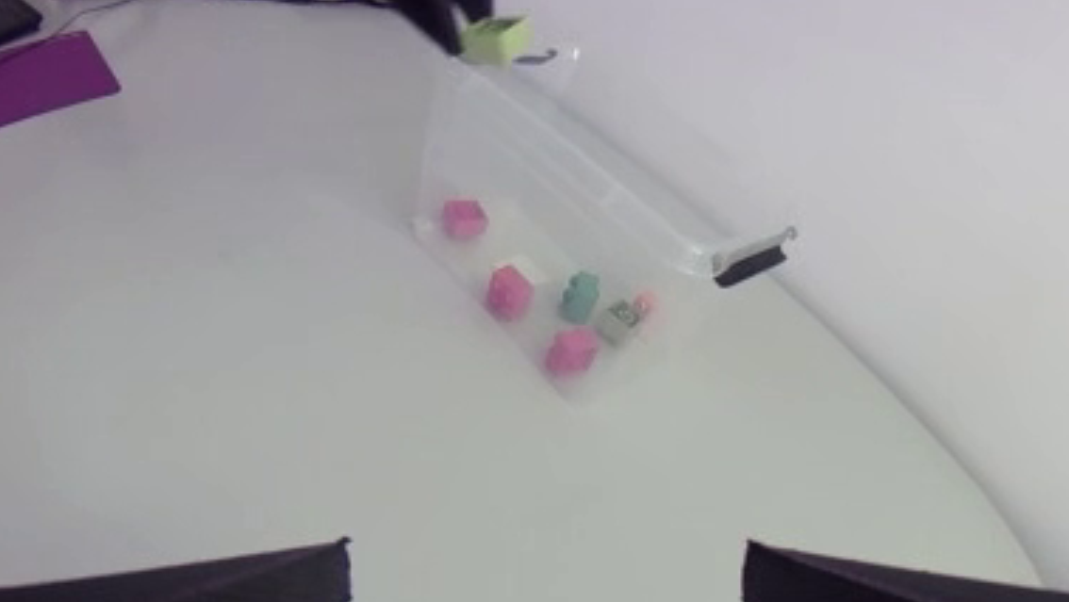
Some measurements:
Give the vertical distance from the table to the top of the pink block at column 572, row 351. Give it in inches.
2.3 inches
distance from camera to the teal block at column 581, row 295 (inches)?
17.1 inches
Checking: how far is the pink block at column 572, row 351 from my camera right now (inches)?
18.1 inches
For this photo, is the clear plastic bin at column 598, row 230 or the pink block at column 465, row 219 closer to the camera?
the clear plastic bin
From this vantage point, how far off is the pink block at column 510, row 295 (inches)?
19.2 inches
